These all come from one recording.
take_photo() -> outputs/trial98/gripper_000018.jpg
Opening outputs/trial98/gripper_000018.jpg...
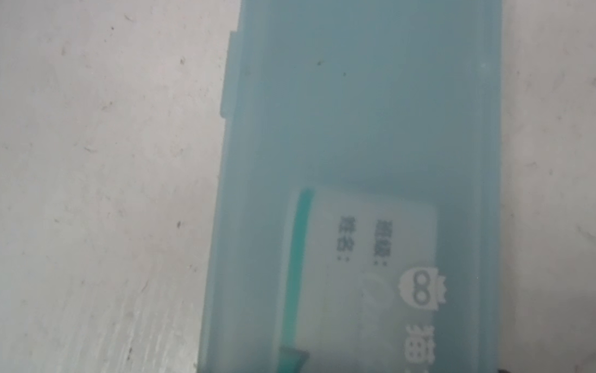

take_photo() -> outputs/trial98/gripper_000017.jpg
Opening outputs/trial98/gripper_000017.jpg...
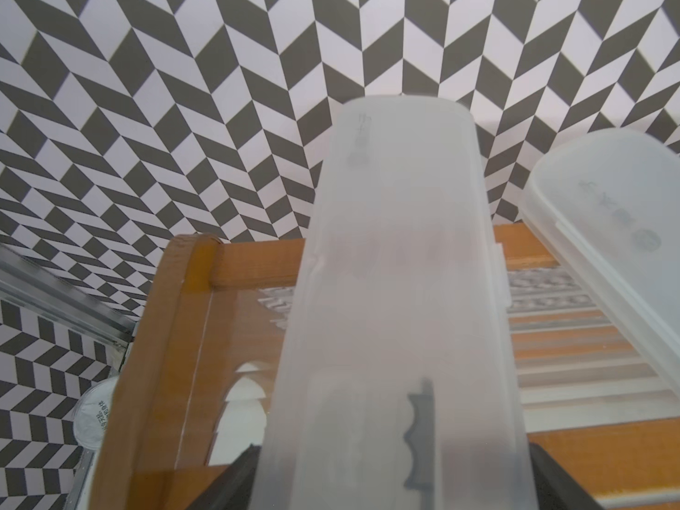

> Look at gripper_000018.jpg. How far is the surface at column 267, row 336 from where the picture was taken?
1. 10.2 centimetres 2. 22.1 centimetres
1
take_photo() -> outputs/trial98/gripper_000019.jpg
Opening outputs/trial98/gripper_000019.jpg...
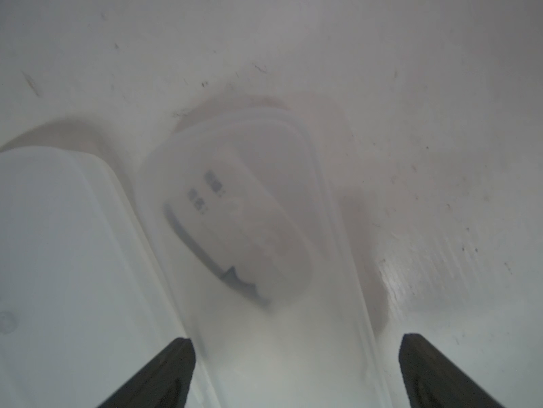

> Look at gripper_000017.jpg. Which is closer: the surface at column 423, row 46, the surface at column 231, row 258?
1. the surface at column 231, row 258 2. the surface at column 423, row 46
1
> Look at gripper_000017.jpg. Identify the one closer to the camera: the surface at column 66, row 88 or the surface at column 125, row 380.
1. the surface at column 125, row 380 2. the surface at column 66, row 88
1
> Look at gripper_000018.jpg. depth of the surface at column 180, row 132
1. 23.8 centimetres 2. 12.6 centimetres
2
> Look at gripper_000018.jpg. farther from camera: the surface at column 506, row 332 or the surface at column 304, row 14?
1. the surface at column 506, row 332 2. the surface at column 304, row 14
2
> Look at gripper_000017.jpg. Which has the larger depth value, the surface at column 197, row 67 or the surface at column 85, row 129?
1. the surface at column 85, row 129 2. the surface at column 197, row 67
1
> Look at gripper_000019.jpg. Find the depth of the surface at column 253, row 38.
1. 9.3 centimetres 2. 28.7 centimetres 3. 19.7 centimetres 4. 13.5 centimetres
1
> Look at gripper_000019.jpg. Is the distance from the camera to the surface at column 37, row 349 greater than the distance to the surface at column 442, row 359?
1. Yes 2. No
1
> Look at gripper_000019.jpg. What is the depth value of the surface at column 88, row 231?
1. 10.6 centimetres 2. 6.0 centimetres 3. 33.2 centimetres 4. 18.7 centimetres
1
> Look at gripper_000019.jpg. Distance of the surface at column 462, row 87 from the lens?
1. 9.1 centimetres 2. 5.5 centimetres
1
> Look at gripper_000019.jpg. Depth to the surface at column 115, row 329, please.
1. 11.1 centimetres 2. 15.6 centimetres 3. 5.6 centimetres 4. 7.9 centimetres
1
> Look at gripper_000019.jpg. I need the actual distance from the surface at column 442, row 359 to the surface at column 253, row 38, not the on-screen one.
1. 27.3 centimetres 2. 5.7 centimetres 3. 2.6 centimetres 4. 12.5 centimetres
4
